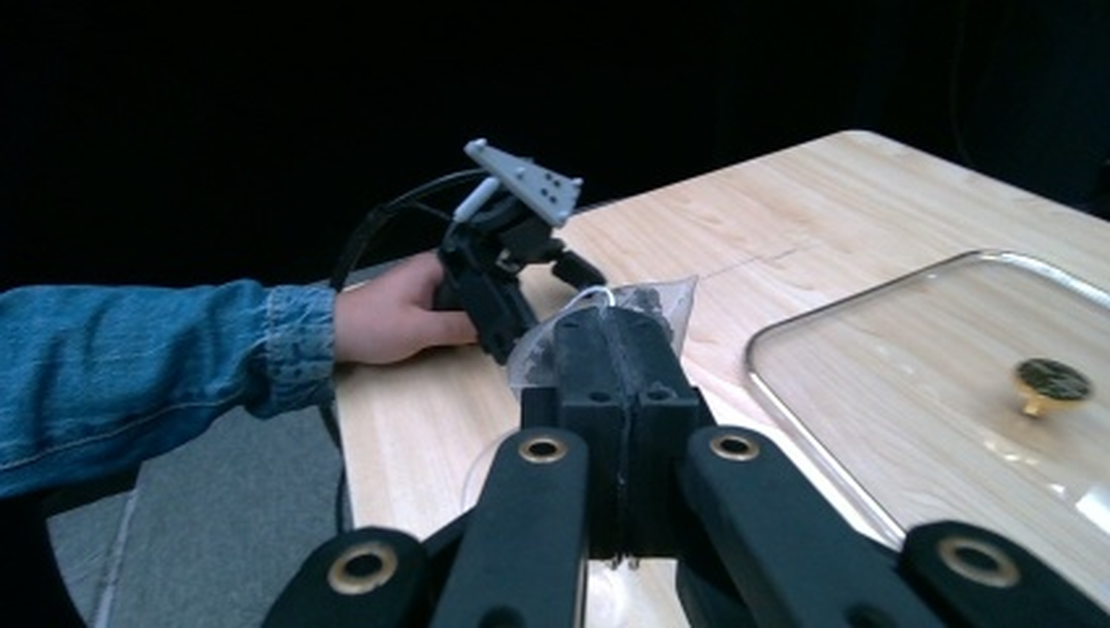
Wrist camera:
If you listed the objects in the order a Hebrew reader scans a line, which comes last, the gold knob near column 1053, row 385 or the denim sleeve near column 129, row 359?
the denim sleeve
Sweeping your gaze from the left side of the picture, which of the gold knob near column 1053, row 385 or the denim sleeve near column 129, row 359 would you notice earlier?
the denim sleeve
